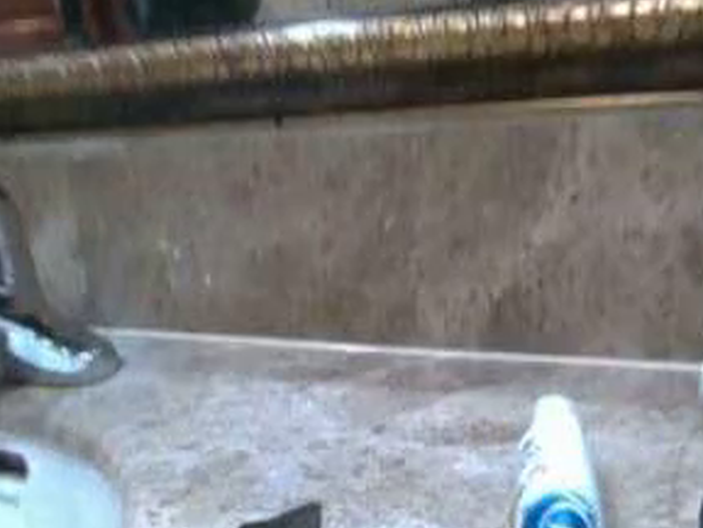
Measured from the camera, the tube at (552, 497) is 13 inches away.
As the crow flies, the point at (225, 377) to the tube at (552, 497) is 13 inches.
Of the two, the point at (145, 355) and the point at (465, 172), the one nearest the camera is the point at (465, 172).
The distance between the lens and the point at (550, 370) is 20 inches.
